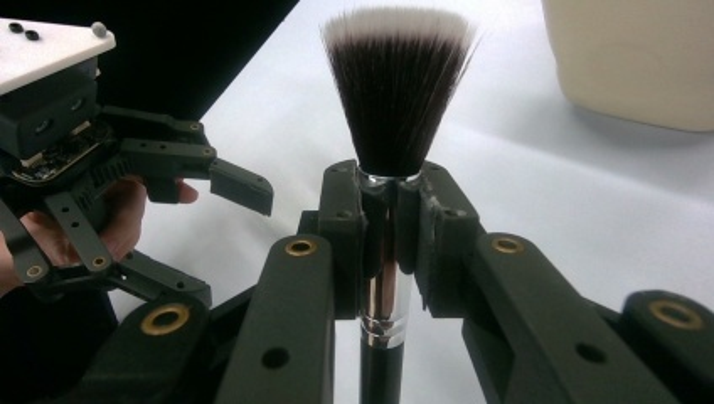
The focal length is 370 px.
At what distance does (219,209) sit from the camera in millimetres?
345

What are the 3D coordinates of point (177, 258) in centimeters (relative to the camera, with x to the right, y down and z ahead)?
(-16.8, 5.2, 34.3)

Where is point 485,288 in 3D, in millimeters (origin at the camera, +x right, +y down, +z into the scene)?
(25, 17, 71)

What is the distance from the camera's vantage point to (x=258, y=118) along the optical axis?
0.392 m

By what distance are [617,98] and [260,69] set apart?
39.0 cm

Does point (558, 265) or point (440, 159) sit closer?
point (558, 265)

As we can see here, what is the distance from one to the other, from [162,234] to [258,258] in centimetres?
16.2

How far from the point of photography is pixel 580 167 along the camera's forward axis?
182mm

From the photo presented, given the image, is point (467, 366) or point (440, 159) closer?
point (467, 366)

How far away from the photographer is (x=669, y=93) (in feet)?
0.485

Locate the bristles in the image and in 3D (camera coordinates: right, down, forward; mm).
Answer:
[399, 86], at (10, -27, 86)

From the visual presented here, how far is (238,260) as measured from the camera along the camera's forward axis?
0.965 feet

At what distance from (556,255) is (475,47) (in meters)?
0.167

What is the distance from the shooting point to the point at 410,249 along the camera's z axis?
0.319 feet

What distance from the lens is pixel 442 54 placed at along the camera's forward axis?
82 mm

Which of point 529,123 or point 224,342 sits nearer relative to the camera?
point 224,342

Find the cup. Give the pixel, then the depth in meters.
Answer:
(632, 58), 0.145 meters

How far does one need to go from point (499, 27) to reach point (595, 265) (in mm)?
186

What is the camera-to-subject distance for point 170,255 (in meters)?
0.354
